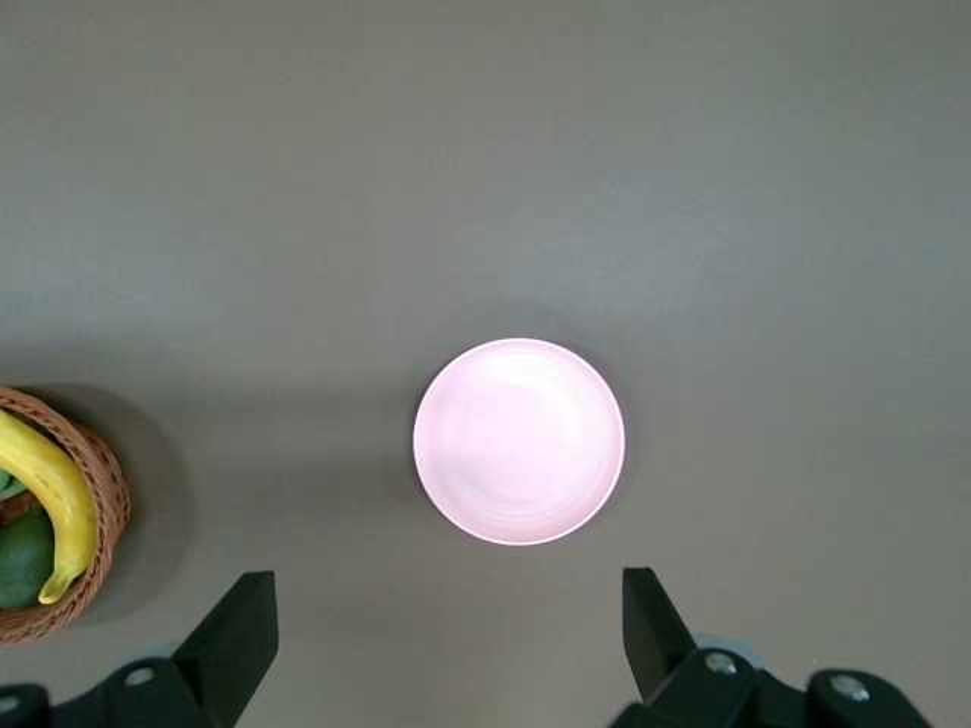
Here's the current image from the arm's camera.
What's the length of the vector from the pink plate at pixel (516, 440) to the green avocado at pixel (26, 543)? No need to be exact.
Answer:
46 cm
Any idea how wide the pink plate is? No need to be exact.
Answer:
Around 20 cm, I'd say.
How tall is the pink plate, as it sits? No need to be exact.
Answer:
I'd say 2 cm.
